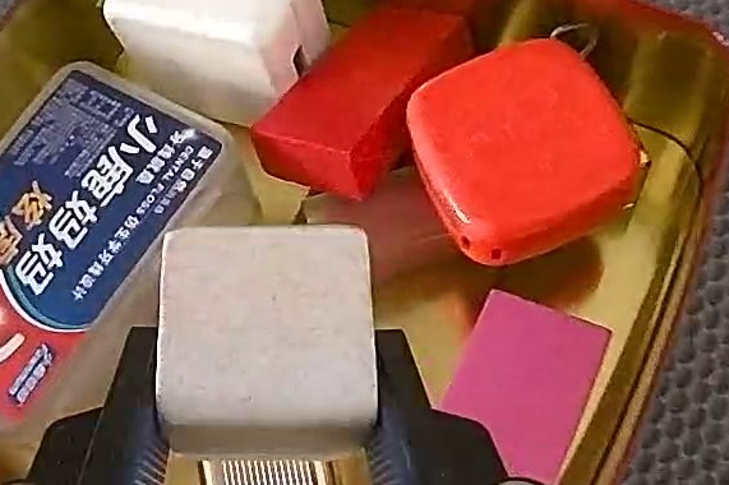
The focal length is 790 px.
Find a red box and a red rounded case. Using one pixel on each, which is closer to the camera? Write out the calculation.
Red box: pixel (358, 101), depth ≈ 19.1 cm
Red rounded case: pixel (524, 146), depth ≈ 16.3 cm
Comparison: 16.3 < 19.1
Answer: red rounded case
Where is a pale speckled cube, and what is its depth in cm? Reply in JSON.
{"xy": [262, 331], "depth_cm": 10.9}
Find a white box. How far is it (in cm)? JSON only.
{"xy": [211, 18], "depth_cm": 18.5}
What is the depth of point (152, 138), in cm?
18.8
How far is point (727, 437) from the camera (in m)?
0.155
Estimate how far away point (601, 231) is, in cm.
18.8
